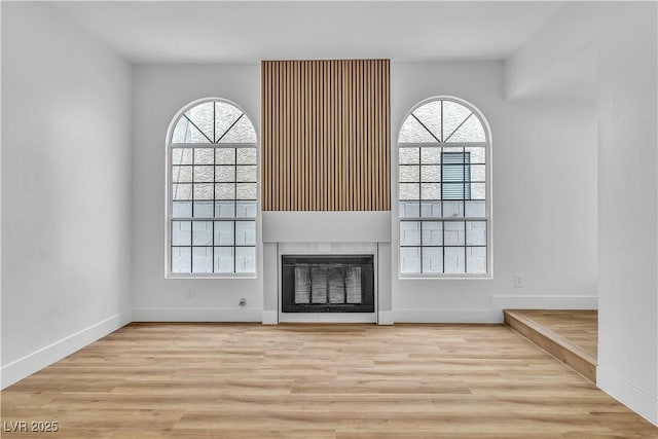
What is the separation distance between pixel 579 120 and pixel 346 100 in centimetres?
263

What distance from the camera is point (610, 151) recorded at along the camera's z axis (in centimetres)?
312

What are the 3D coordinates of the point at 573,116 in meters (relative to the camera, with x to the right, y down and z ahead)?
(2.75, -1.16, 5.24)

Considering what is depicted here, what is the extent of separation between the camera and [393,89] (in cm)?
535

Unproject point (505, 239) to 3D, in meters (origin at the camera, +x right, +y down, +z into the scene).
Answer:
(2.00, 0.22, 5.28)

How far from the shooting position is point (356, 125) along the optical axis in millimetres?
5336

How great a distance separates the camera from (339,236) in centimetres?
528

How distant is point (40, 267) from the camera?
372 cm

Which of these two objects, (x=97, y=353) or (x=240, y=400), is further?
(x=97, y=353)

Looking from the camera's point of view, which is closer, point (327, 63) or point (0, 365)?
point (0, 365)

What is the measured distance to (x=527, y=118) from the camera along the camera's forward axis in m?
5.29

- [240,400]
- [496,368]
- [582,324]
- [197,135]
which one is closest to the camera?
[240,400]

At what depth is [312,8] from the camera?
392cm

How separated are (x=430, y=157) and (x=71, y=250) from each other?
383 centimetres

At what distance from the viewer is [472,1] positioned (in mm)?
3822

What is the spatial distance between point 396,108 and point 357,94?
48 cm

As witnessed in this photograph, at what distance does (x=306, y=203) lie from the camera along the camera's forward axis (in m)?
5.33

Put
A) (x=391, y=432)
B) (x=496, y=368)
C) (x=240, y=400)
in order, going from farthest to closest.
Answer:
(x=496, y=368) → (x=240, y=400) → (x=391, y=432)

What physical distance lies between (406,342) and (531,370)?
118 centimetres

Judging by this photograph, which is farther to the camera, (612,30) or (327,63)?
(327,63)

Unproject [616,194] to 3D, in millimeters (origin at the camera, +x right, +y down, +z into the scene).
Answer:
(1876, -161, 3037)

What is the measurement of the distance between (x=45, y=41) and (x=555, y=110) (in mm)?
5087

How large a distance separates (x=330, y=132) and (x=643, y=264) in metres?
3.42
